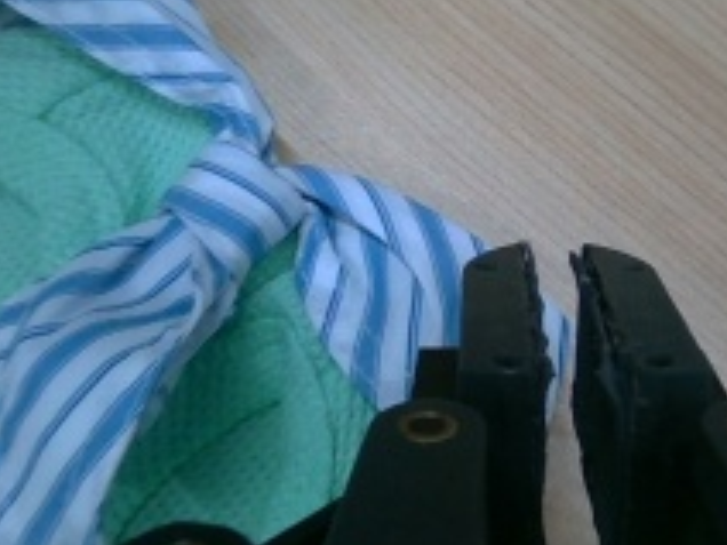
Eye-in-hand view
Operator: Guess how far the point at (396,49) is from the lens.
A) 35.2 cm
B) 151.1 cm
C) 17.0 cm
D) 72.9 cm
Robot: C
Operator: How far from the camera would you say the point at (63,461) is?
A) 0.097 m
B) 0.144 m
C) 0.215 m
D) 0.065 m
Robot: A
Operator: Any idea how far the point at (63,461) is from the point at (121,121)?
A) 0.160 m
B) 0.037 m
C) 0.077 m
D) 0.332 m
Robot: C
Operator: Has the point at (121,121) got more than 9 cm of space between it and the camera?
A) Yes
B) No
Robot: A
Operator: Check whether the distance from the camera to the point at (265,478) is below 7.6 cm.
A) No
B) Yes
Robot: A
